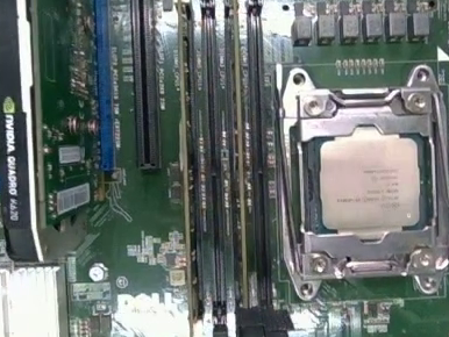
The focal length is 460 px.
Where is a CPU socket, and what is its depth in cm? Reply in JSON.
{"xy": [368, 176], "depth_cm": 20.0}
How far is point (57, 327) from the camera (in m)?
0.20
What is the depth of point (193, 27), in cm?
20.3
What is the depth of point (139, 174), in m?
0.21
